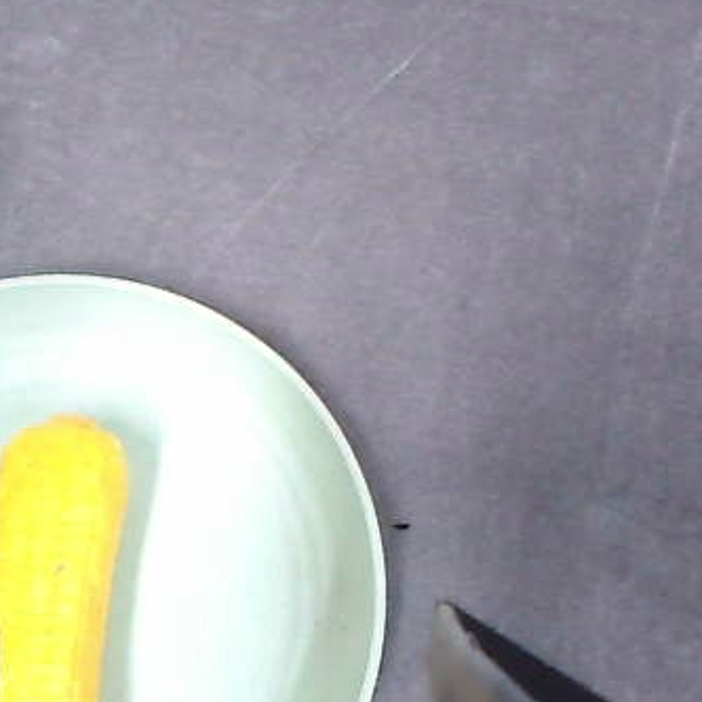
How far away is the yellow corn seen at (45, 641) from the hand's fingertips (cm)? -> 13.7 cm.
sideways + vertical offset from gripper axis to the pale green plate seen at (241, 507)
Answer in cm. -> Right: 1.0 cm, then down: 5.9 cm.
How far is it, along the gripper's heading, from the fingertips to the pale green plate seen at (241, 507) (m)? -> 0.165 m.
